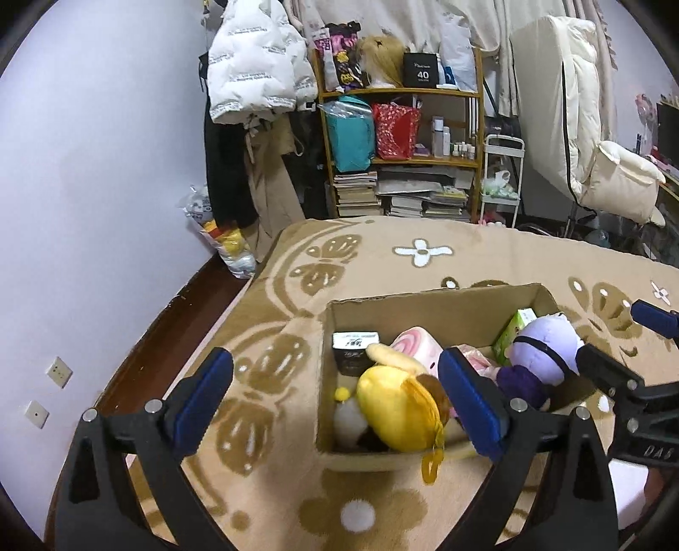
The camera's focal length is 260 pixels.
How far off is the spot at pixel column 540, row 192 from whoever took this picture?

approx. 112.1 centimeters

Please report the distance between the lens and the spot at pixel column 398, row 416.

approx. 16.4 centimeters

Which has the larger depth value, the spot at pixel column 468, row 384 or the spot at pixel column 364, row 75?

the spot at pixel column 364, row 75

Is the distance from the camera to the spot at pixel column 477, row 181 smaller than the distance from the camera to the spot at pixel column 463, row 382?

no

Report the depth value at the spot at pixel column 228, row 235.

approx. 108.3 centimeters

